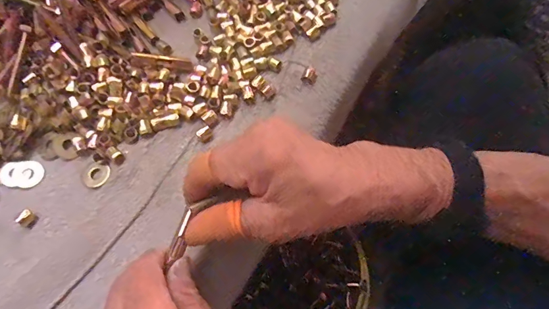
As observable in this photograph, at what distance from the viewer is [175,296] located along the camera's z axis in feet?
0.664

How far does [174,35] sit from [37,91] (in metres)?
0.117

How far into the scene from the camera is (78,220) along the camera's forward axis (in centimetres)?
26.1

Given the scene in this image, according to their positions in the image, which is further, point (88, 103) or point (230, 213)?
point (88, 103)

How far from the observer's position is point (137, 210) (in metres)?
0.260

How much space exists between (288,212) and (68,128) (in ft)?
0.611

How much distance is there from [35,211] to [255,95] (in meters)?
0.181

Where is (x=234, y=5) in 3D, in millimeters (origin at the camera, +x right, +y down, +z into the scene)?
(-35, -130, 329)

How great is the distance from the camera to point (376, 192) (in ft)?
0.714

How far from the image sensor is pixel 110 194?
266 millimetres

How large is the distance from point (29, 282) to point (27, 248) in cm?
2.5

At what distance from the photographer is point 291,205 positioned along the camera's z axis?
8.09 inches

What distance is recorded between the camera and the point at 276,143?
0.674ft

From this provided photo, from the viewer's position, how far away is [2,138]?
0.929 ft

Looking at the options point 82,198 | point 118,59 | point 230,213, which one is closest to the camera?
point 230,213

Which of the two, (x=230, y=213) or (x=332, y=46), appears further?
(x=332, y=46)

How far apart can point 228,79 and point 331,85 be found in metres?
0.083

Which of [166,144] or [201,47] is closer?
[166,144]

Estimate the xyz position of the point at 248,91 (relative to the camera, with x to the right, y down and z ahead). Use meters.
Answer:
(-0.020, -0.049, 0.292)

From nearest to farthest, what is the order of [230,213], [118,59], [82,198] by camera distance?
[230,213] → [82,198] → [118,59]

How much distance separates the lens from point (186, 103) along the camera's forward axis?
0.291 m

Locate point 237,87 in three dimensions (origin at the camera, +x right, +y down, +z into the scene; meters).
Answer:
(-0.029, -0.053, 0.293)

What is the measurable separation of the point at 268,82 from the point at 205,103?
55 mm
